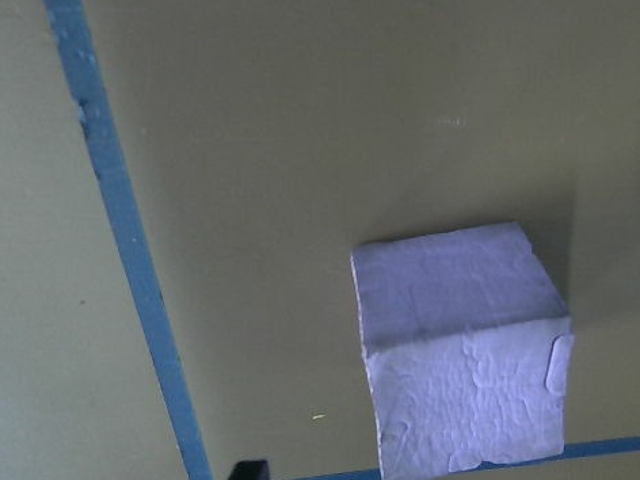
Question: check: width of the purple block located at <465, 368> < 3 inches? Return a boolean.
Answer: True

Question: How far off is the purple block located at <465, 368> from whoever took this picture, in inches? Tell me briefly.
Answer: Approximately 7.0 inches.

